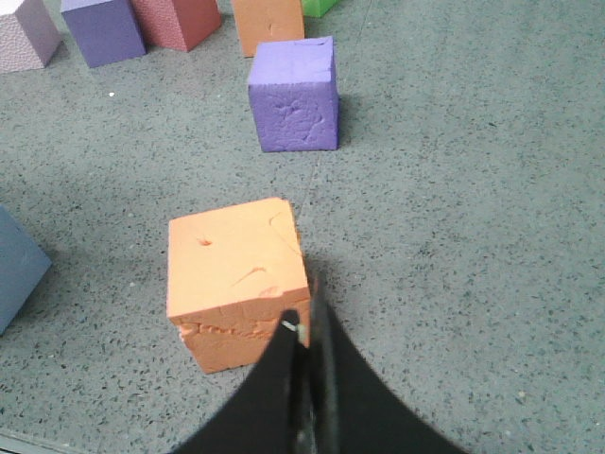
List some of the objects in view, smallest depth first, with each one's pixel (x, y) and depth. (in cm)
- orange cube: [233, 270]; 21.5 cm
- purple cube: [293, 95]; 32.0 cm
- orange cube: [256, 21]; 43.6 cm
- purple cube: [104, 31]; 46.4 cm

